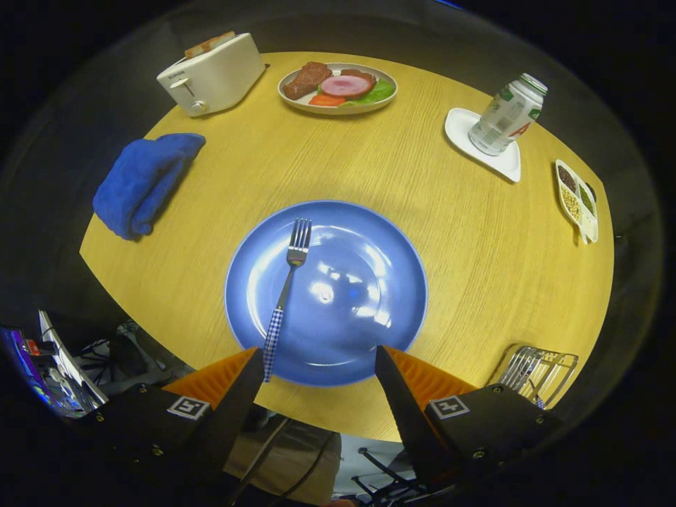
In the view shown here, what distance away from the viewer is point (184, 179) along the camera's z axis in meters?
0.282

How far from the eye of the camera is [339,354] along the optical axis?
0.219 metres

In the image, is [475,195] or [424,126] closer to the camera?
[475,195]

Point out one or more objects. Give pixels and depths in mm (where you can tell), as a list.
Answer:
- white toaster [211,74]
- metal fork [285,296]: 230 mm
- blue plate [354,282]: 236 mm
- bottle [508,115]
- small divided dish [577,201]
- wire cutlery holder [537,373]

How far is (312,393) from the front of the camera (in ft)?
0.703

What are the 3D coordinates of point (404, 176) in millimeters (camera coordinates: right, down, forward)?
(85, -113, 271)

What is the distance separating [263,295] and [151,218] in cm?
24.2

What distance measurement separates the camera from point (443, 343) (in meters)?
0.225

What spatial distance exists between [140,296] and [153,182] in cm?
19.6

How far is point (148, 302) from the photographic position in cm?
24.5

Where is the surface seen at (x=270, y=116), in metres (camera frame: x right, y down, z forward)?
(-0.107, -0.261, 0.305)

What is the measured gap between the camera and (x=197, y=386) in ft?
0.256

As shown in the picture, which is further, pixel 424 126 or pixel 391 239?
pixel 424 126

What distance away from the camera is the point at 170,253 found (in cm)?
25.8

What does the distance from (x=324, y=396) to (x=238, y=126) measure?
0.463m

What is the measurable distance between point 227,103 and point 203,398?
1.527 ft

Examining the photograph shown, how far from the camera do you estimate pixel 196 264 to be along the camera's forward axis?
0.253 metres

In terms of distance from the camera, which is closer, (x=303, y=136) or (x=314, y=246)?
(x=314, y=246)
